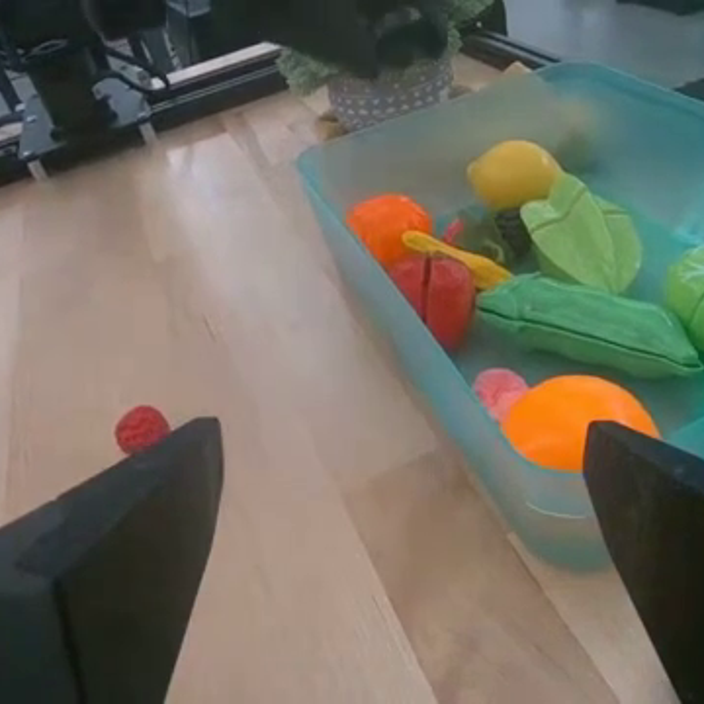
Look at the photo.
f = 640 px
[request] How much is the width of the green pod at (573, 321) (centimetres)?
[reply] 3.0 centimetres
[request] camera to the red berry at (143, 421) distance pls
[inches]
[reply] 11.3 inches
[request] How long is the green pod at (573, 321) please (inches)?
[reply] 3.7 inches
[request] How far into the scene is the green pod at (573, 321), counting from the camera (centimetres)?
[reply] 27.0 centimetres
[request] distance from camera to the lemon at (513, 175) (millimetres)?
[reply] 356 millimetres
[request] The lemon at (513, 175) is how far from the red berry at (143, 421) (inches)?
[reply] 9.3 inches
